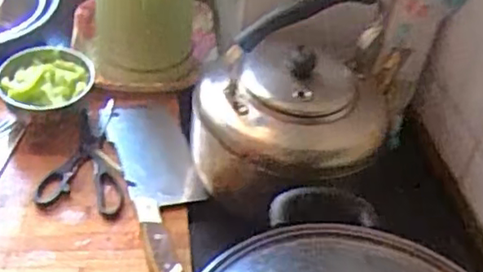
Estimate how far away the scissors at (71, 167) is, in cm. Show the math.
Edges: (109, 99), (109, 218)
Physical size across the view ~ 16.3 cm
Size in pixels = 218 - 99 = 119 px
Focal length ~ 620 px
Depth = focal length * physical size / size in pixels = 620 * 16.3 / 119 = 84.9 cm
